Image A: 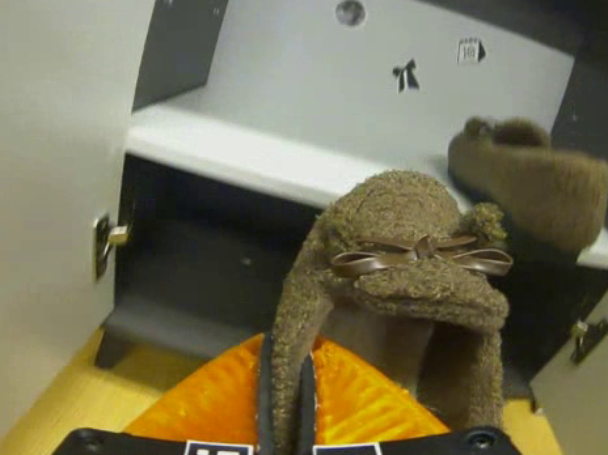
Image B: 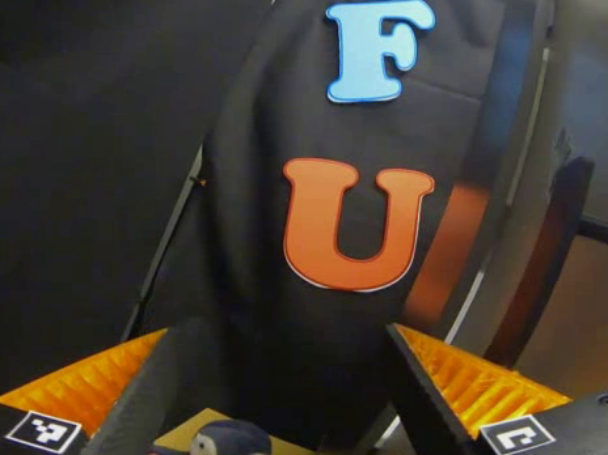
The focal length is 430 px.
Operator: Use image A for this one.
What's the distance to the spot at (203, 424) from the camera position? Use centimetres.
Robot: Roughly 9.1 cm from the viewpoint.
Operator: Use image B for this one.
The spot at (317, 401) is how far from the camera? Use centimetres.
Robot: Its depth is about 97.8 cm.
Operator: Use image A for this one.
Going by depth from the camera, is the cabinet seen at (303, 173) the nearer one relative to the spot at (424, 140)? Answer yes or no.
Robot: yes
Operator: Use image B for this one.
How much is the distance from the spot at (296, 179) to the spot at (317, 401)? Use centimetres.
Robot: I'd say 63.3 cm.
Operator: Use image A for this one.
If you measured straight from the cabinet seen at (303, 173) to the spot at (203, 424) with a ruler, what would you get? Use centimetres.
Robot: Somewhere around 25.7 cm.
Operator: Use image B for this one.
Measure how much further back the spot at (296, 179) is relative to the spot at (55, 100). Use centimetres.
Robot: It's 42.1 cm farther away.
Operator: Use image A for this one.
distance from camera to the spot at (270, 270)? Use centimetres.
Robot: 57.6 cm from the camera.
